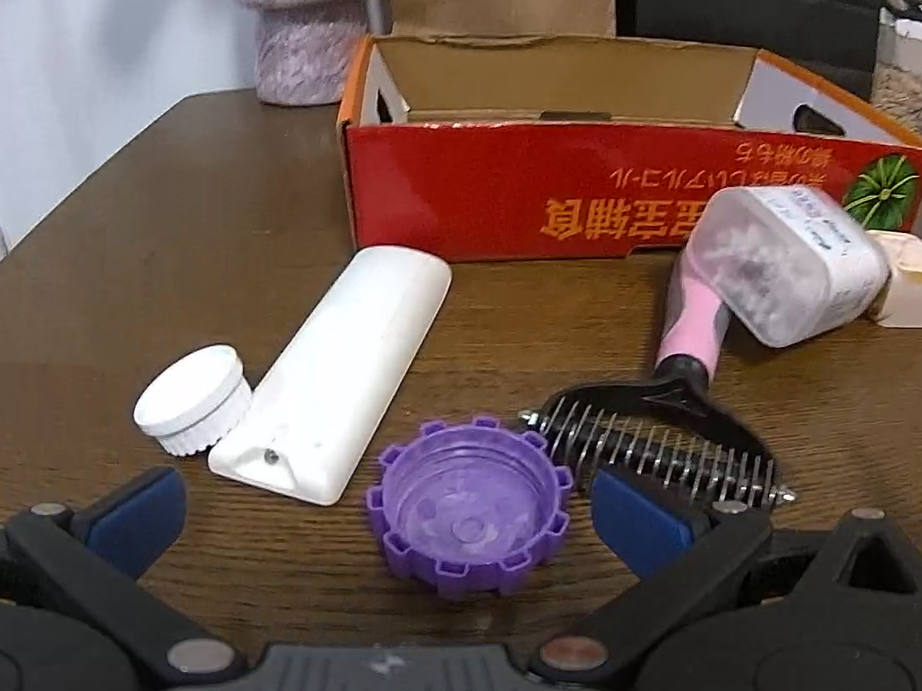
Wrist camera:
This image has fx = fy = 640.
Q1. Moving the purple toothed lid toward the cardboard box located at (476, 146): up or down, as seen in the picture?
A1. up

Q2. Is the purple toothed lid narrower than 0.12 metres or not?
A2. yes

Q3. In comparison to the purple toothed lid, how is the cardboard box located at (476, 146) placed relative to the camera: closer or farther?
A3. farther

